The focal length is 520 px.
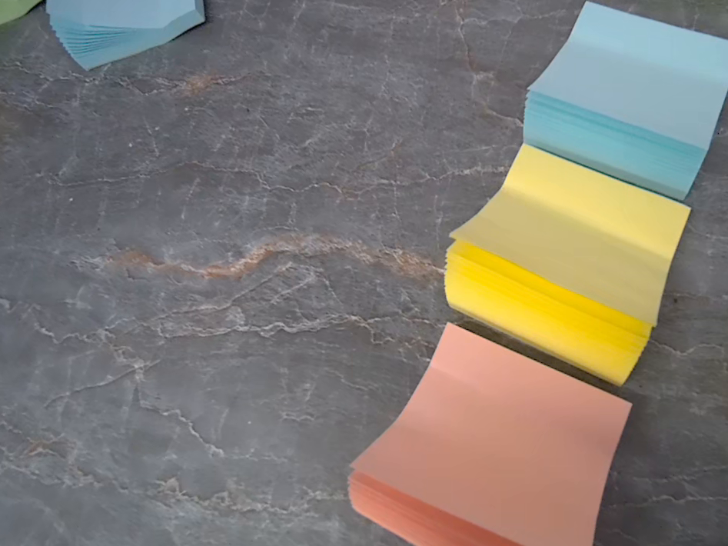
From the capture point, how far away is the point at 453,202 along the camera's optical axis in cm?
23.9

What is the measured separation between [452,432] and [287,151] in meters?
0.16

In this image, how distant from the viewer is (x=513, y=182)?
222 mm

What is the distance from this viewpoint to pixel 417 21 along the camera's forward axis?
11.39 inches

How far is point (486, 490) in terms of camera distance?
6.23 inches

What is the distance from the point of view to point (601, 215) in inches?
8.00

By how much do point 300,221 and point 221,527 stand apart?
0.13 m

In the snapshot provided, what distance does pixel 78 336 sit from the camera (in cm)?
26.7

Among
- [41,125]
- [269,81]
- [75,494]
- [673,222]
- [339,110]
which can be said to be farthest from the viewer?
[41,125]

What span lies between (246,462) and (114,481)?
0.06m

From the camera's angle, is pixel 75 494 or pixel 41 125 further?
pixel 41 125

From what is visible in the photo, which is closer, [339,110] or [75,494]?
[75,494]

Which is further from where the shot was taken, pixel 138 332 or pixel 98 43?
pixel 98 43

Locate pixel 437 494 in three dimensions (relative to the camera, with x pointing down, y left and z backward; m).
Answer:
(0.064, -0.023, -0.154)

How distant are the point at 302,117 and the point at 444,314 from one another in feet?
0.42

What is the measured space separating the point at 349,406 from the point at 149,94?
210 mm

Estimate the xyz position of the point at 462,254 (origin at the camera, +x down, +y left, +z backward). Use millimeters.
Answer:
(-6, -37, -186)

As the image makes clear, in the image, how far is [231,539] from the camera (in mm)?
208

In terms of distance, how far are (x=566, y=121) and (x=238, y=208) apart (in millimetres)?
160

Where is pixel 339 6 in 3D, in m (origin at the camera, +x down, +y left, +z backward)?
(-0.139, 0.010, -0.309)

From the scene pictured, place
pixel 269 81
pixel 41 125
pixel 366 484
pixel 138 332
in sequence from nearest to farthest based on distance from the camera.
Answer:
pixel 366 484, pixel 138 332, pixel 269 81, pixel 41 125

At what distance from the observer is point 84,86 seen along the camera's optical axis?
0.34m

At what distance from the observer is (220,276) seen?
25.9 cm
